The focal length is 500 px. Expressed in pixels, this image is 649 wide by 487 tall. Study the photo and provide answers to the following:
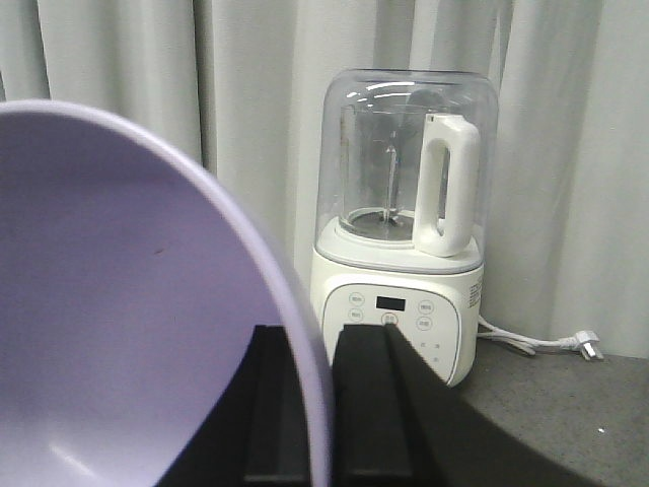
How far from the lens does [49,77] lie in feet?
2.376

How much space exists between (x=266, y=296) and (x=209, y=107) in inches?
25.33

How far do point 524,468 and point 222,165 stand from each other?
691 millimetres

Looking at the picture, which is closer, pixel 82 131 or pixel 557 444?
pixel 82 131

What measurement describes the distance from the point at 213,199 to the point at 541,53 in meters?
0.629

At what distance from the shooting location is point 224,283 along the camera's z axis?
0.138 metres

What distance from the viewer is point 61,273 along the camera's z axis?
0.150 metres

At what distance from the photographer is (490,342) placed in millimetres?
714

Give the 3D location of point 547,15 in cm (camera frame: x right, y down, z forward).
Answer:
(26.4, -25.2, 60.2)

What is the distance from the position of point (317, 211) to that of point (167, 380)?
18.90 inches

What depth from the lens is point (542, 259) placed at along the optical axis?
2.267 feet

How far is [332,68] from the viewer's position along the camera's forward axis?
0.659 m

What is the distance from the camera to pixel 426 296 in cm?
52.5

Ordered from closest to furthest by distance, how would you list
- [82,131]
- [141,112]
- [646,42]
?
[82,131] < [646,42] < [141,112]

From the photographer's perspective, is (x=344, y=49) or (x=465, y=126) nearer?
(x=465, y=126)

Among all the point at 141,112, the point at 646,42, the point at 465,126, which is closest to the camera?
the point at 465,126

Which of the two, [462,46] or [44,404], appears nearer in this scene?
[44,404]

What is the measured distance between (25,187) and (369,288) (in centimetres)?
42.8

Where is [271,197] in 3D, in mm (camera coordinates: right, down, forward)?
(-79, -45, 746)

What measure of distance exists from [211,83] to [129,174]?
62.4cm

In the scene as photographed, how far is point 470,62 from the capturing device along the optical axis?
2.162 ft

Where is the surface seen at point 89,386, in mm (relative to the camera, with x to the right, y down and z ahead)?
(-72, 49, 156)

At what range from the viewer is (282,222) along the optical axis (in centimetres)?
75.9
